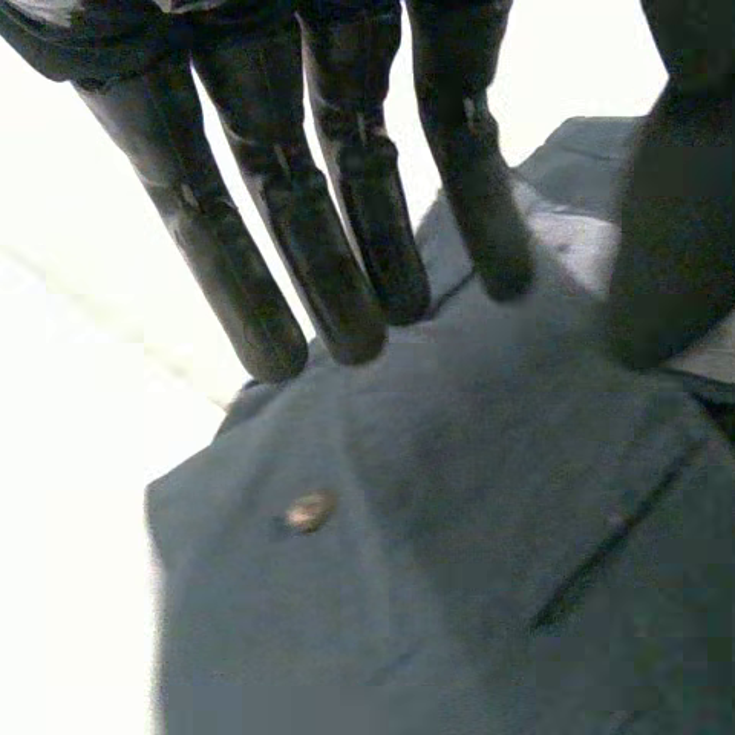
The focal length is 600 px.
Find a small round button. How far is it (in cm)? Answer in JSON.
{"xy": [310, 510], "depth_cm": 19.8}
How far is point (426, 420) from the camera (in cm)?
19.4
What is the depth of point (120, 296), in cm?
47.6
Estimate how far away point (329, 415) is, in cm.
22.8
